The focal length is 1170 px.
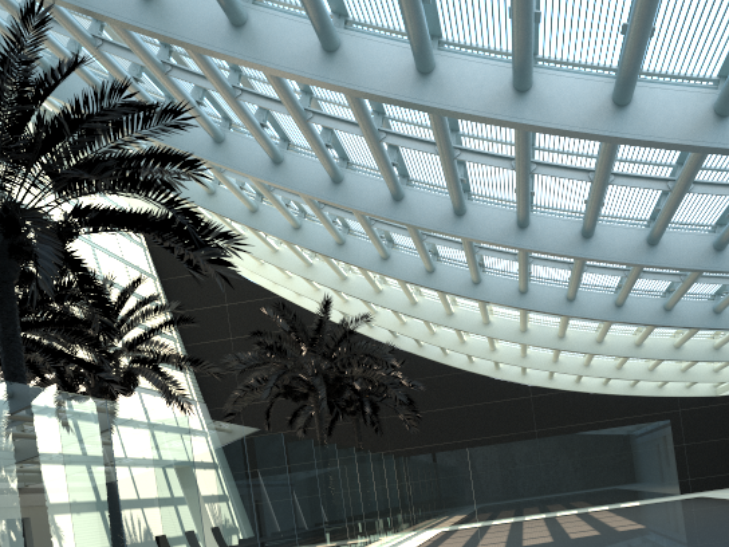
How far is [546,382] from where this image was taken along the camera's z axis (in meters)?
41.1

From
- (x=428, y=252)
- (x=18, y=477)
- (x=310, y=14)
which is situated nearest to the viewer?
(x=18, y=477)

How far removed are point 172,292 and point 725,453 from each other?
2093 cm

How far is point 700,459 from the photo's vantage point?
133 feet

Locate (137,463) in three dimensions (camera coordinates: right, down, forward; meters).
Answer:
(-2.40, 1.99, 12.27)

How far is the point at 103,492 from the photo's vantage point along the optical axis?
11134 mm

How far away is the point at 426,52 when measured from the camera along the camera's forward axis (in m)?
11.3

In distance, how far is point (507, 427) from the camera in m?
41.6

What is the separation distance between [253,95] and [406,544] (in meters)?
18.3

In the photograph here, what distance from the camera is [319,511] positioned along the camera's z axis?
22.2 meters

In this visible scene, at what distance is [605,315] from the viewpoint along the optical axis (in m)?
23.2

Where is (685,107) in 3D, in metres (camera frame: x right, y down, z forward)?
(3.04, -1.54, 11.41)

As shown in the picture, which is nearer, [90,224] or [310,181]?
[90,224]

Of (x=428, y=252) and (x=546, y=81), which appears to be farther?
(x=428, y=252)

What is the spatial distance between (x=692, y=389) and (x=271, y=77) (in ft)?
99.1

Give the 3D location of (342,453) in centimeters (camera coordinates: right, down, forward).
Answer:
(-51, 406, 2628)

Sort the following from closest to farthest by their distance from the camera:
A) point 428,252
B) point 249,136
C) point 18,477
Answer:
point 18,477, point 249,136, point 428,252

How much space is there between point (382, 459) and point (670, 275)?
15164 millimetres

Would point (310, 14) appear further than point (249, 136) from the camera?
No

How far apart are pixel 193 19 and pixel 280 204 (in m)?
10.3

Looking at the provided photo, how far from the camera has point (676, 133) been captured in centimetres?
1138

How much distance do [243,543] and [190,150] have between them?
20.1 feet

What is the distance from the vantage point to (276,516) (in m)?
18.4
